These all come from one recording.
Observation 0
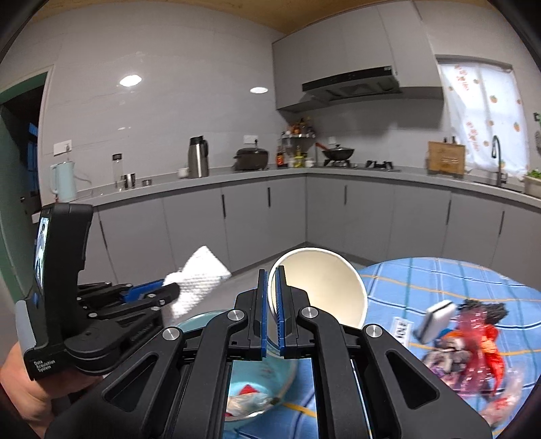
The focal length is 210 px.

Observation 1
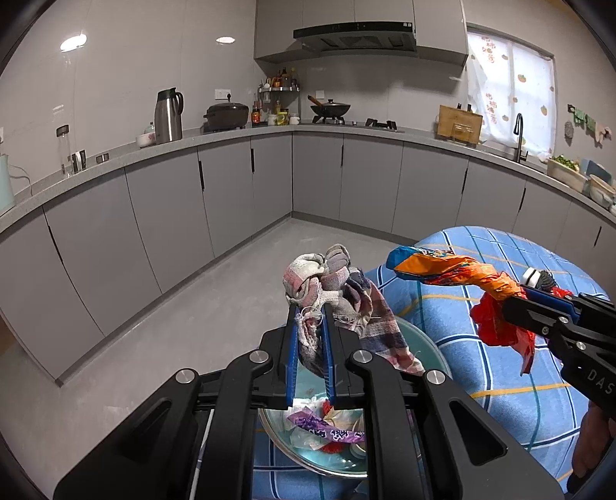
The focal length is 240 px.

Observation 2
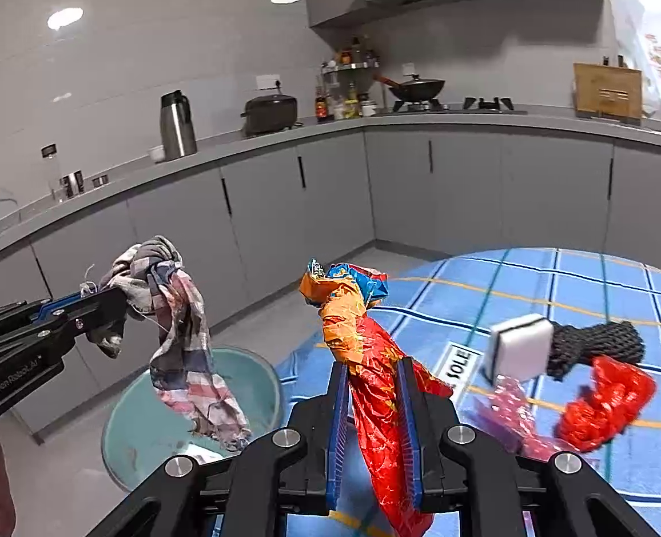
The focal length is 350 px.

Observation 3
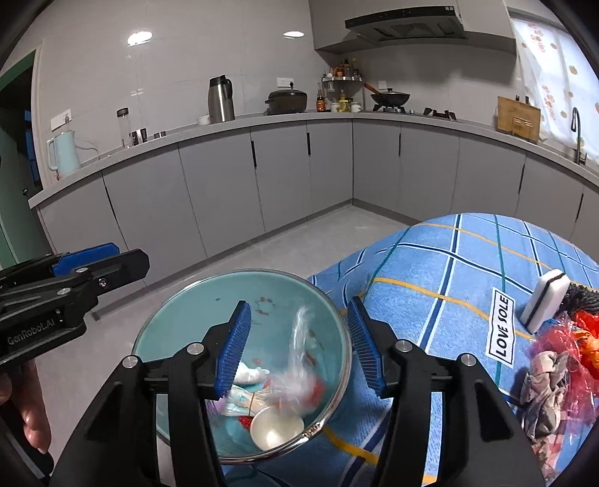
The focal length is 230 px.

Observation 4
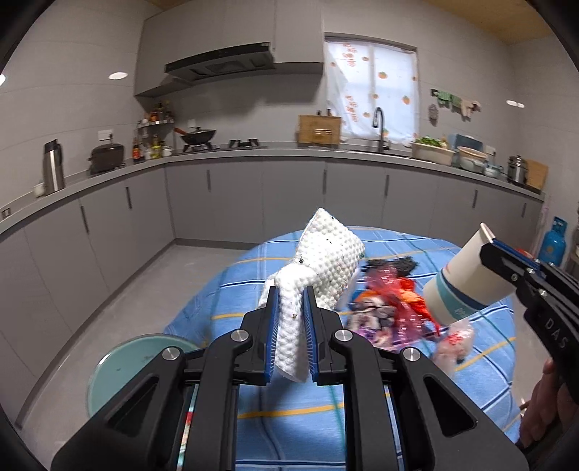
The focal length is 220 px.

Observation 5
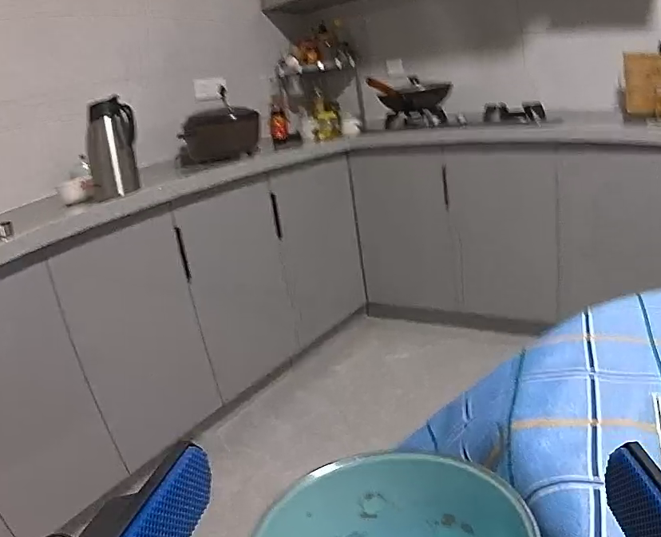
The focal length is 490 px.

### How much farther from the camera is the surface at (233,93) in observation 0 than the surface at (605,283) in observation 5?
31.1 centimetres

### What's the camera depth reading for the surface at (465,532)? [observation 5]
Approx. 38.5 centimetres

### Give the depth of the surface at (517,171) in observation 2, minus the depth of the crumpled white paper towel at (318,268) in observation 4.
113.3 centimetres

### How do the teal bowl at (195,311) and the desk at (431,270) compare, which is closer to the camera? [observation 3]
The desk

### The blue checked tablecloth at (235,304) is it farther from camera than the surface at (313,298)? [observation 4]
Yes

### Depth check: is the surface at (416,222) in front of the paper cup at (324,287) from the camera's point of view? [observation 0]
No

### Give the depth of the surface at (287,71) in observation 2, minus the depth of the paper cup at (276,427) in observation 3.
176.2 centimetres

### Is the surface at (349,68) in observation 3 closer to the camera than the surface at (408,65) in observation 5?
Yes

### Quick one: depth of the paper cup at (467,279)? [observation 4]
Approx. 13.3 centimetres

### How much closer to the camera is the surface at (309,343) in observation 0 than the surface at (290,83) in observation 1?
174.7 centimetres

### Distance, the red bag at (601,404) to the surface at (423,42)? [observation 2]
Approx. 224.4 centimetres

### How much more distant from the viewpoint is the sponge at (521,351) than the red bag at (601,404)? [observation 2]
Approx. 6.9 centimetres

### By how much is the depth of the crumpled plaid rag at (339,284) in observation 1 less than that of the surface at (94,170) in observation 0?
100.3 centimetres

